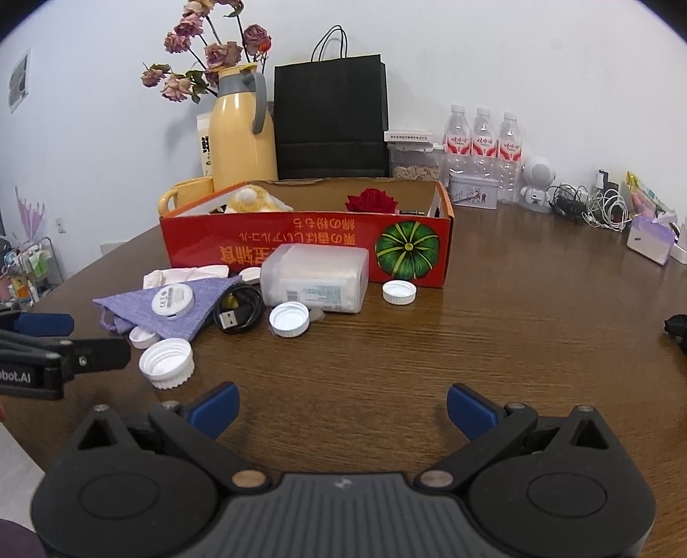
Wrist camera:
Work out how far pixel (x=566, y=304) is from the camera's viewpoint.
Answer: In camera coordinates, pixel (x=566, y=304) has a depth of 0.268 m.
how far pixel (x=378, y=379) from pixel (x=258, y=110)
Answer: The segment joining pixel (x=378, y=379) and pixel (x=258, y=110) has a length of 0.528 m.
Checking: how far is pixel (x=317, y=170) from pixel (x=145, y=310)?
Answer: As the crow flies, pixel (x=317, y=170) to pixel (x=145, y=310) is 0.530 m.
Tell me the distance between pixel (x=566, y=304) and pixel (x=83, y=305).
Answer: The segment joining pixel (x=566, y=304) and pixel (x=83, y=305) has a length of 0.553 m.
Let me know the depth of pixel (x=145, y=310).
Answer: Pixel (x=145, y=310) is at a depth of 0.250 m.
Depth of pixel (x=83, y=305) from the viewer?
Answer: From where the picture was taken, pixel (x=83, y=305) is about 0.302 m away.
